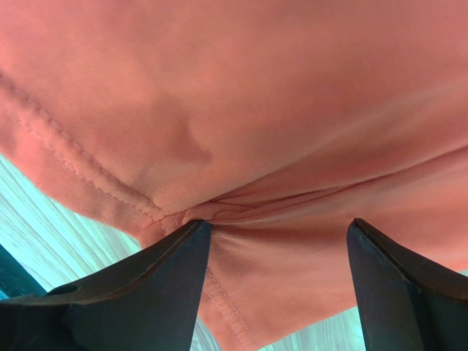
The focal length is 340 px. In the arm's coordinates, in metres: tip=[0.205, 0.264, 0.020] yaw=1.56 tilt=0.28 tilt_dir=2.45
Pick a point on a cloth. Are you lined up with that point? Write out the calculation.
Cloth: pixel (274, 116)
Where the gripper would land: (275, 217)
Offset right in the picture ≈ 0.001 m
Offset up in the picture ≈ 0.049 m
Picture right, in the arm's axes = (cos(yaw), sin(yaw)) = (cos(1.56), sin(1.56)) = (0.011, 1.000)
Picture up, in the arm's axes = (-sin(yaw), cos(yaw)) = (-1.000, 0.011)
Move = offset right * picture right + offset up * picture up = 0.001 * (0.011, 1.000) + 0.049 * (-1.000, 0.011) = (-0.049, 0.002) m
Goal = tip + move = (0.205, 0.264) + (-0.049, 0.002) = (0.156, 0.266) m
Length of the move = sqrt((-0.049)^2 + 0.002^2) = 0.049 m
Lined up (within 0.02 m)? 0.049 >= 0.02, so no
